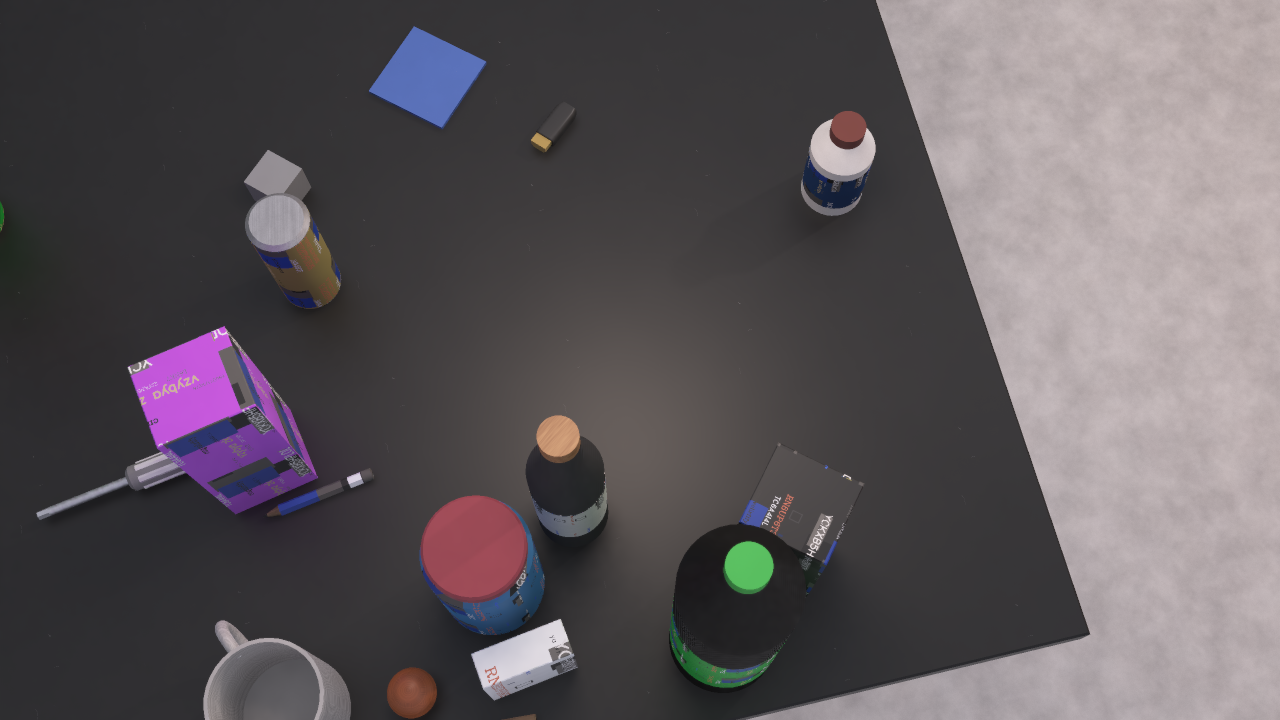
The z-distance from the camera to the bottle at 734,606 is 88.7 centimeters.
The z-distance from the camera to the screwdriver at 133,477 is 117.7 centimeters.
The z-distance from the camera to the cube at 276,178 is 125.4 centimeters.
The z-distance from the camera to the spot at 332,229 is 127.9 centimeters.
The z-distance from the camera to the mug at 272,682 is 113.8 centimeters.
The z-distance from the camera to the spot at 845,539 is 118.1 centimeters.
